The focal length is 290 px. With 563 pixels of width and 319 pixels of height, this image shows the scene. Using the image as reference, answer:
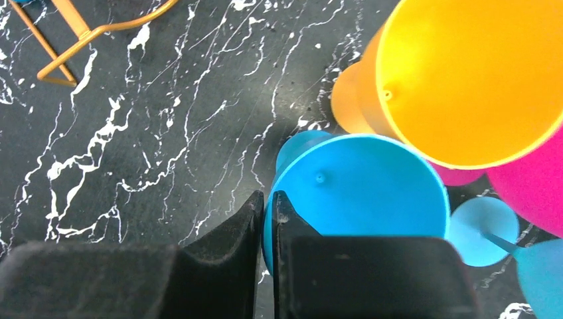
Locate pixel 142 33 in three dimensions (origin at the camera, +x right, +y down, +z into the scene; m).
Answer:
(-0.133, -0.123, 0.273)

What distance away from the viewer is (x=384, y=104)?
0.119 metres

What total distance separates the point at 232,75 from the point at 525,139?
230mm

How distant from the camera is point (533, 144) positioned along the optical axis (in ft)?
0.388

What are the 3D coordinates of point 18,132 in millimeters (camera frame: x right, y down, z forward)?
(-266, -30, 287)

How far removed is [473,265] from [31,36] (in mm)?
498

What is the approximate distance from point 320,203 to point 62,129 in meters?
0.267

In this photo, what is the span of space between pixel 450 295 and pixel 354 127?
260 mm

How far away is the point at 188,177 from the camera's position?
0.292 metres

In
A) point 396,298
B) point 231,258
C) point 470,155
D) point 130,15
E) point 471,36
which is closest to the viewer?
point 396,298

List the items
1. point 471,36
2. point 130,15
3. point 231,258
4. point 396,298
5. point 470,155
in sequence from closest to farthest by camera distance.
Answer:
1. point 396,298
2. point 231,258
3. point 470,155
4. point 471,36
5. point 130,15

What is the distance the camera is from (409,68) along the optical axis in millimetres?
204

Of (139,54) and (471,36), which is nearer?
(471,36)

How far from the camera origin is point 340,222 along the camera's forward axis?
7.69 inches

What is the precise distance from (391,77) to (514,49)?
82 millimetres

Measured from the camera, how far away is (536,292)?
0.191 meters

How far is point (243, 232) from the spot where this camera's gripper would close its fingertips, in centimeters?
6.1

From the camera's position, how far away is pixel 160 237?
11.86 inches

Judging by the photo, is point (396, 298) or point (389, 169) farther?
point (389, 169)

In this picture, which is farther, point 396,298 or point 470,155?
point 470,155

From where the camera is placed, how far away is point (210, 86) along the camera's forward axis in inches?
10.98

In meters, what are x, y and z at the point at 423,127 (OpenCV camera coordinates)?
(0.092, -0.023, 0.186)

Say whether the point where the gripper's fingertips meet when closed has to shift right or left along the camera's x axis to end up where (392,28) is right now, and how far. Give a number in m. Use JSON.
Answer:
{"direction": "right", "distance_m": 0.070}

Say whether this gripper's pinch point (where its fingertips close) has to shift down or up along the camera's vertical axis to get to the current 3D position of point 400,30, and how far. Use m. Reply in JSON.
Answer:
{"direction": "up", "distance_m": 0.095}

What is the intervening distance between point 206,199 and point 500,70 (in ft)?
0.838

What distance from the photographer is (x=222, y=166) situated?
29.0 cm

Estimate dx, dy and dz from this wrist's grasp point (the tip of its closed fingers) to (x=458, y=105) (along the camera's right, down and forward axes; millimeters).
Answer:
(116, -52, 25)
